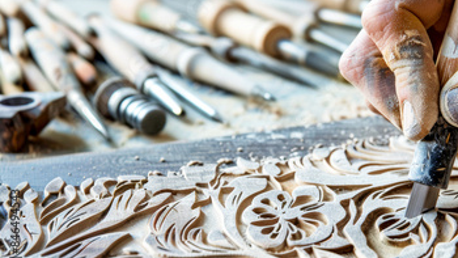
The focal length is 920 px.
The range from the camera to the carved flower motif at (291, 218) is 51.4 centimeters.
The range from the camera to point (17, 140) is 61.6 centimeters.
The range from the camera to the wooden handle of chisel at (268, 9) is 90.2 centimeters.
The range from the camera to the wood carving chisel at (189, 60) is 75.4 centimeters.
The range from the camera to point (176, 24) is 84.4 centimeters.
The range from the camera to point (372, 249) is 49.3 centimeters.
